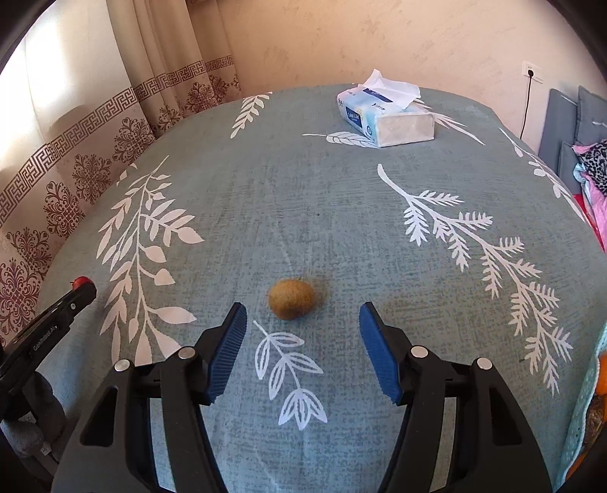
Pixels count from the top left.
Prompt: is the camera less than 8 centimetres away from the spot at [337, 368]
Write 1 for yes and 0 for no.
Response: 0

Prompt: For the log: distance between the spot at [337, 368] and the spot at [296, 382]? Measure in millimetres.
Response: 25 millimetres

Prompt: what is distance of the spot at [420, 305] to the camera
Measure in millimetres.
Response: 134 millimetres

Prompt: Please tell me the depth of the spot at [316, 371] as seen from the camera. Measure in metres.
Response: 0.122 metres

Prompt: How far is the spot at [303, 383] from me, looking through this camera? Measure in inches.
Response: 4.7 inches

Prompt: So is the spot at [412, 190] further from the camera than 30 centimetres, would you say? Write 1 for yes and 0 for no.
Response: 0

